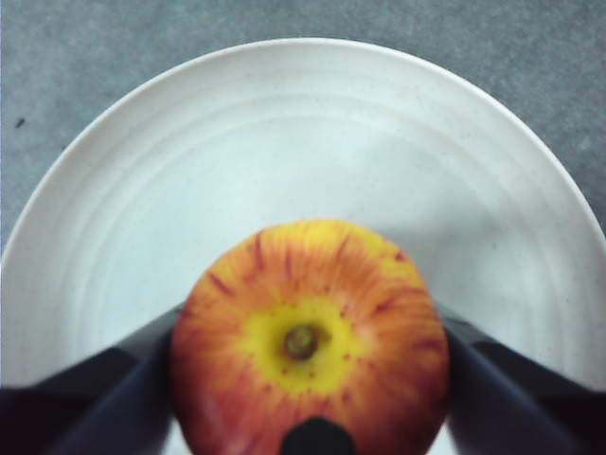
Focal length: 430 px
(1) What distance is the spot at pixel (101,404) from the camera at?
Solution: 0.079 m
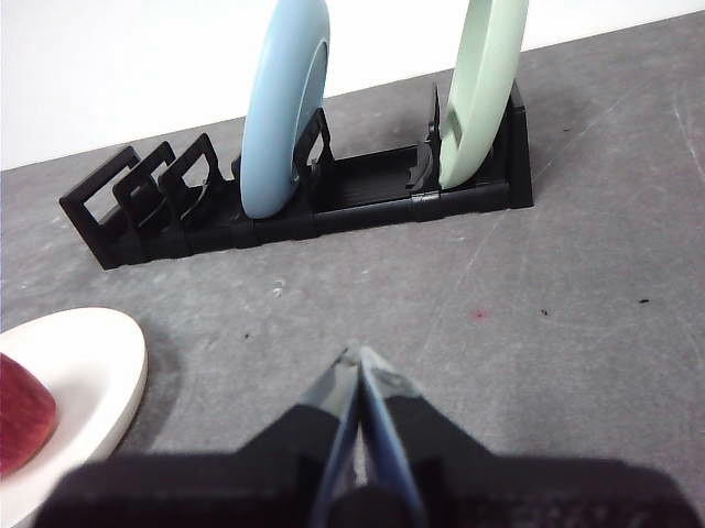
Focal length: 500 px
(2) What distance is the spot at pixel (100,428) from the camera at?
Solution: 0.303 m
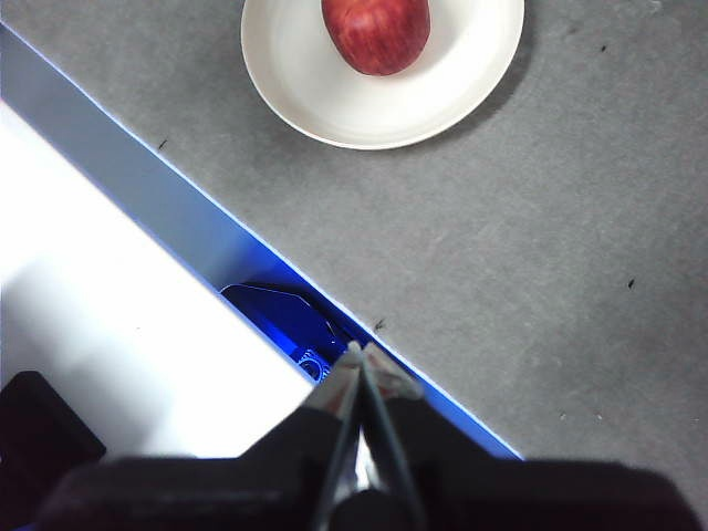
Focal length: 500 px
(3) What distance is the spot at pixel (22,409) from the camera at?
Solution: 0.365 m
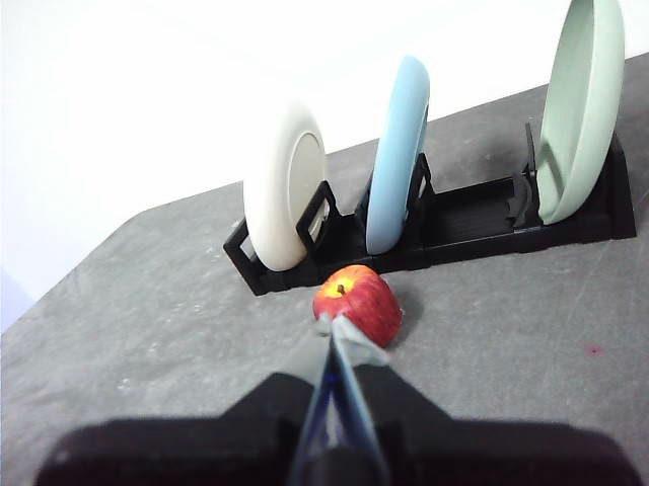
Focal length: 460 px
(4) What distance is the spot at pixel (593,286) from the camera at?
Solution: 0.355 m
